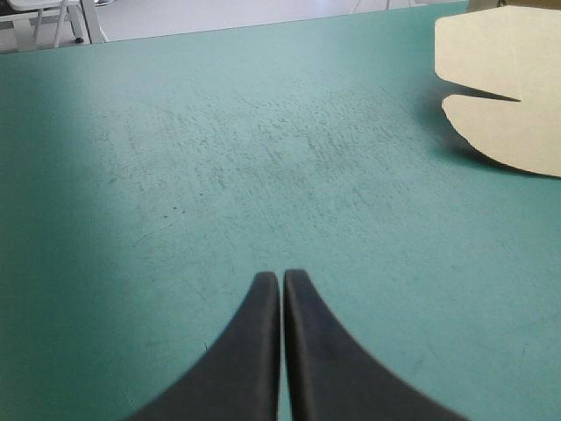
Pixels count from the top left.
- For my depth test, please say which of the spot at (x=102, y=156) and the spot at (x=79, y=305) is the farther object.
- The spot at (x=102, y=156) lies farther out.
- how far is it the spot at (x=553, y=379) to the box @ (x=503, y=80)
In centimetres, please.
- Close to 37.0 centimetres.
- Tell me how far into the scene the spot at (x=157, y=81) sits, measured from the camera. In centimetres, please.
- 61.4 centimetres, roughly.
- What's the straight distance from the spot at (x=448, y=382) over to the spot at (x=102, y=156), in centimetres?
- The distance is about 39.0 centimetres.
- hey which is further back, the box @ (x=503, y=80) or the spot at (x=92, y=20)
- The spot at (x=92, y=20), I'd say.
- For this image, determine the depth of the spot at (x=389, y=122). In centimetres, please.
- The depth is 54.7 centimetres.
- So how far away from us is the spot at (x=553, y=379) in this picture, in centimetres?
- 29.4 centimetres.
